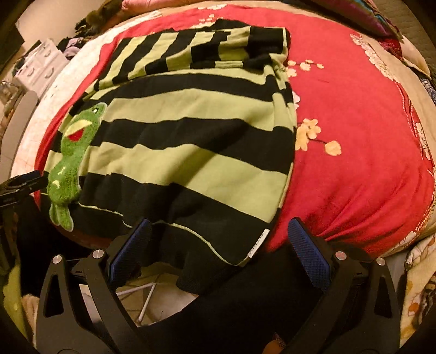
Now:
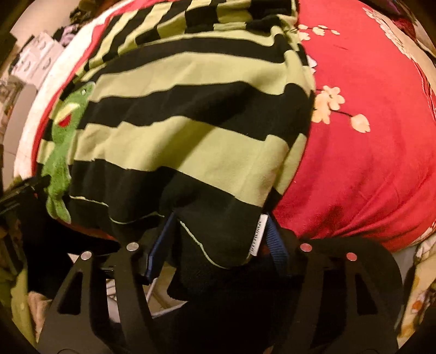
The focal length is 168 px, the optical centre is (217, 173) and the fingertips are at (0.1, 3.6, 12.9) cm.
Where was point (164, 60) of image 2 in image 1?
[174, 93]
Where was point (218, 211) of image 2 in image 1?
[220, 221]
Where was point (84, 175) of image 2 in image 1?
[98, 186]
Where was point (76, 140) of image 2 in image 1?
[89, 155]
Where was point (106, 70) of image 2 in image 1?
[118, 94]
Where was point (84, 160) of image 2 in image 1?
[98, 174]
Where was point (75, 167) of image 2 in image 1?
[88, 178]
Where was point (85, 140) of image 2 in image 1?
[100, 156]
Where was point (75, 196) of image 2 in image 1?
[86, 205]
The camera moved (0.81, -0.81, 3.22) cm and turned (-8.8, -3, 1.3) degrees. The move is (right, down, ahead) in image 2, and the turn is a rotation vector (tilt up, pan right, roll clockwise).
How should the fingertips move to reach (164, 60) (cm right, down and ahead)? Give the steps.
Match in image 1: (174, 93)
Lens distortion: too large to triangulate
Estimated depth ≈ 14.0 cm
Right of the camera ≈ -5.5 cm
Down from the camera ≈ -11.9 cm
From the fingertips = (right, down, depth) - fingertips = (-5.5, -11.9, 14.0) - (0.1, 3.6, 12.9) = (-5.6, -15.5, 1.1) cm
Between the fingers? no
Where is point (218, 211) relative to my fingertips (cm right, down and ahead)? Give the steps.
Match in image 1: (220, 221)
Lens distortion: small
With the camera's turn undone = (220, 221) rotated by (8.8, 3, -1.3) degrees = (229, 194)
Shift in y = 194 - 211 = -17 px
Pixels from centre = 194 - 173 = 21 px
Depth = (focal length * move down - pixels from centre * move ahead) / shift = (168 * (-0.81) - 21 * 3.22) / (-17) = (-136.08 - 67.62) / (-17) = -203.7 / (-17) = 12.0 cm
Right of the camera = (x - centre x) * depth / focal length = (218 - 217) * 12.0 / 168 = 0.1 cm
Down from the camera = (y - centre y) * depth / focal length = (211 - 173) * 12.0 / 168 = 2.7 cm
From the fingertips = (right, down, depth) - fingertips = (0.1, 2.7, 12.0) - (0.1, 3.6, 12.9) = (0.0, -0.9, -0.9) cm
Between the fingers? maybe
